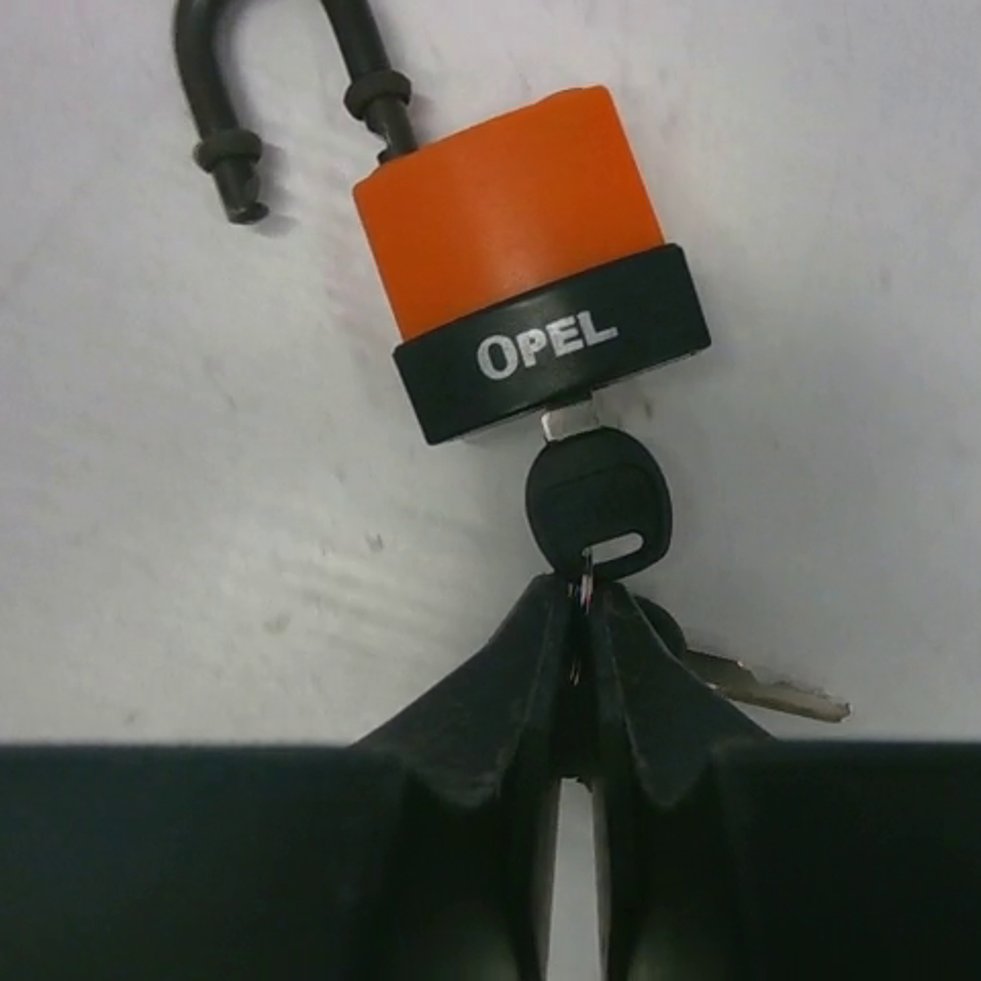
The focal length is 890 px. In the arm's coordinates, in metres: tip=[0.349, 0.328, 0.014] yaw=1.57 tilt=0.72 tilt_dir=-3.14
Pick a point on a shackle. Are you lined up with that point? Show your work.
Shackle: pixel (207, 82)
Going straight down, the gripper lands at: (577, 584)
Gap right in the image ~ -0.057 m
Gap up in the image ~ 0.082 m
Image right, in the arm's axes = (cos(yaw), sin(yaw)) = (cos(1.57), sin(1.57)) = (0.001, 1.000)
Image up, in the arm's axes = (-sin(yaw), cos(yaw)) = (-1.000, 0.001)
Move = gap right * image right + gap up * image up = -0.057 * (0.001, 1.000) + 0.082 * (-1.000, 0.001) = (-0.082, -0.057) m
New position = tip + move = (0.349, 0.328) + (-0.082, -0.057) = (0.267, 0.271) m
Length of the move = sqrt((-0.082)**2 + (-0.057)**2) = 0.100 m
Lined up (within 0.02 m)? 0.100 >= 0.02, so no
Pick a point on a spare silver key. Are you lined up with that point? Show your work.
Spare silver key: pixel (767, 691)
Going straight down, the gripper lands at: (577, 584)
Gap right in the image ~ 0.034 m
Gap up in the image ~ -0.020 m
Image right, in the arm's axes = (cos(yaw), sin(yaw)) = (cos(1.57), sin(1.57)) = (0.001, 1.000)
Image up, in the arm's axes = (-sin(yaw), cos(yaw)) = (-1.000, 0.001)
Move = gap right * image right + gap up * image up = 0.034 * (0.001, 1.000) + (-0.020) * (-1.000, 0.001) = (0.020, 0.034) m
New position = tip + move = (0.349, 0.328) + (0.020, 0.034) = (0.369, 0.362) m
Length of the move = sqrt(0.020**2 + 0.034**2) = 0.039 m
Lined up (within 0.02 m)? 0.039 >= 0.02, so no
